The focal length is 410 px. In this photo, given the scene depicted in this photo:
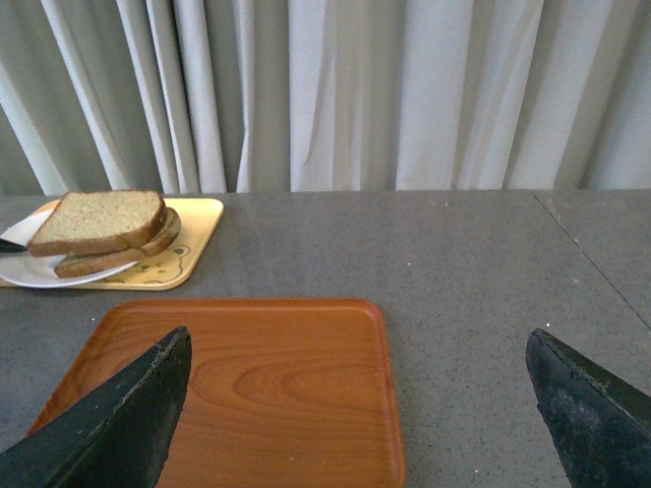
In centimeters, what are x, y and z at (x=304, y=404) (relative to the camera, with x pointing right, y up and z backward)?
(-1.9, -13.8, -35.9)

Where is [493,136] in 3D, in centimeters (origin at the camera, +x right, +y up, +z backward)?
(26.4, 17.6, -63.4)

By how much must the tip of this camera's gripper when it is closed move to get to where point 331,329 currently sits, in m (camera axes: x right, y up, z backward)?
(-0.002, -0.064, -0.332)

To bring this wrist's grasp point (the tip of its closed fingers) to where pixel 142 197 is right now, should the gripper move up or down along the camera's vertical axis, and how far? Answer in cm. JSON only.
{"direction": "up", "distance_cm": 9.1}

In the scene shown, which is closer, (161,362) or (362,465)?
(161,362)

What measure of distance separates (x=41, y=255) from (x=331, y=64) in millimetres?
456

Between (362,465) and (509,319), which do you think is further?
(509,319)

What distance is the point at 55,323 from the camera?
1.500 ft

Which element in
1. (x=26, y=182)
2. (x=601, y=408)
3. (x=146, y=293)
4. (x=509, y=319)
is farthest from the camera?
(x=26, y=182)

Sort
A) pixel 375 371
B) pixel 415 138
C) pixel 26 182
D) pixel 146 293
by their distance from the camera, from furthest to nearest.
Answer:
1. pixel 26 182
2. pixel 415 138
3. pixel 146 293
4. pixel 375 371

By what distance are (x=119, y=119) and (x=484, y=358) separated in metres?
0.648

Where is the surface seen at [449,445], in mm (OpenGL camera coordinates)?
(100, -160, -327)

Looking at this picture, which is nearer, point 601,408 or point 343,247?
point 601,408

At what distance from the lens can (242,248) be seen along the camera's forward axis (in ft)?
1.877

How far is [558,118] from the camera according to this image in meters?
0.620

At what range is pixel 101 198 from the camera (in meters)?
0.557

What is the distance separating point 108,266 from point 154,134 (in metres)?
0.264

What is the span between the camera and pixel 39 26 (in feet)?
1.973

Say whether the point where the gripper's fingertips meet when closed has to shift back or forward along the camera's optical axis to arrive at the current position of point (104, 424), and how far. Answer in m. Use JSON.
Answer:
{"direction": "back", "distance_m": 0.034}

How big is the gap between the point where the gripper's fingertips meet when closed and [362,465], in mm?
258

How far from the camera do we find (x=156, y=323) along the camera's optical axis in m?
0.448

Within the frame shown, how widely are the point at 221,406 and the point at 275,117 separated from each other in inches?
18.15

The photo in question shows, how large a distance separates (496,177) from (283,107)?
0.372 m

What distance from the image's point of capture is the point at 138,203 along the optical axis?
1.746 feet

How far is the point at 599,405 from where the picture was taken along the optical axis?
7.5cm

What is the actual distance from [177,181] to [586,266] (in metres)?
0.645

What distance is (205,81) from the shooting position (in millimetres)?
602
